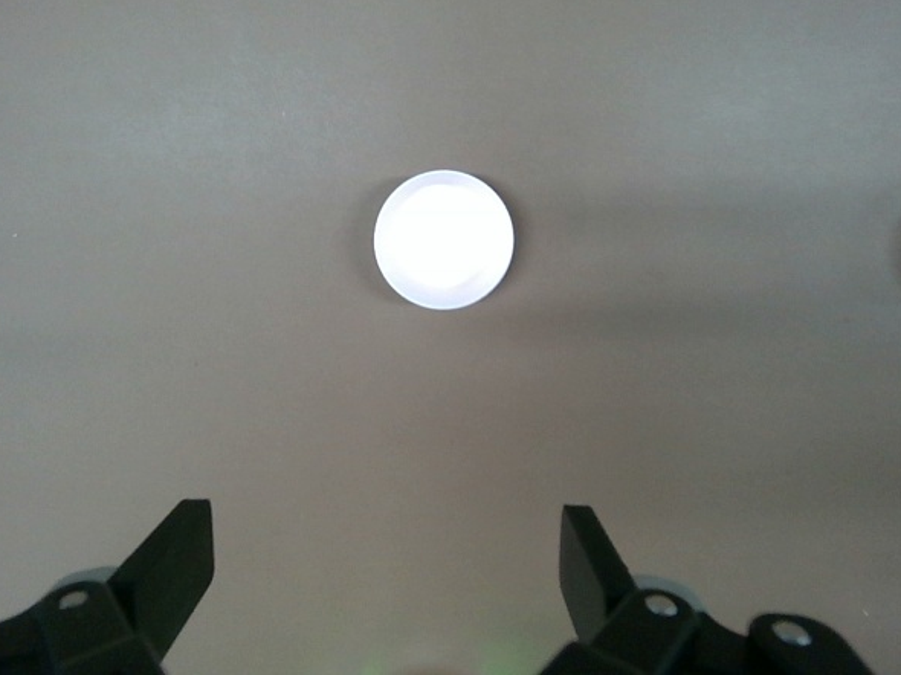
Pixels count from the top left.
Input: The gripper should point straight at the washed-out pale bowl near 446,240. How far must it move in each in-plane direction, in centimetres?
Output: 3.0 centimeters to the right, then 9.7 centimeters up
Input: Is the gripper going to be short of the washed-out pale bowl near 446,240 even after moving 70 centimeters in the direction it points?
Output: no
